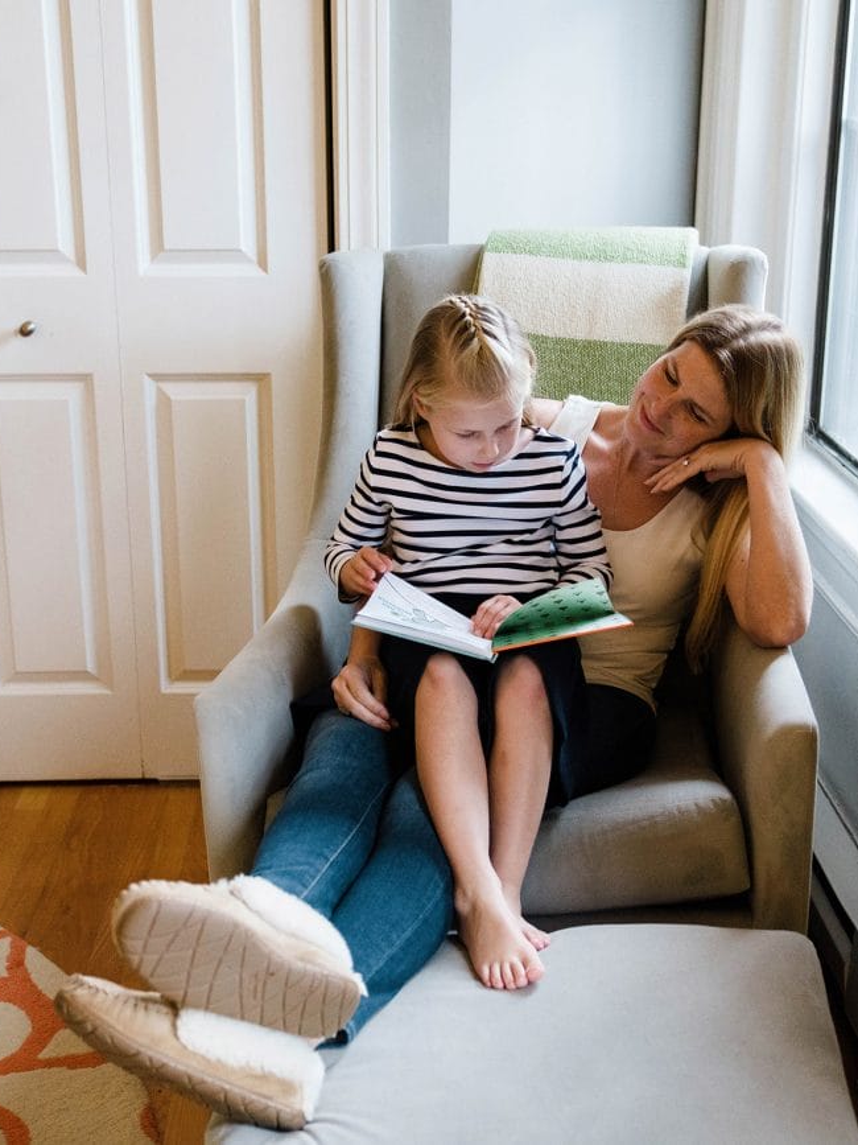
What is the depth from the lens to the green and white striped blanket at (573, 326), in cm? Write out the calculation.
Edges: (474, 288), (691, 288)
Actual span parallel to the image plane ≈ 32.9 cm
Span in pixels = 691 - 474 = 217 px
Focal length ≈ 1480 px
Depth = focal length × actual span / span in pixels = 1480 × 32.9 / 217 = 224.4 cm
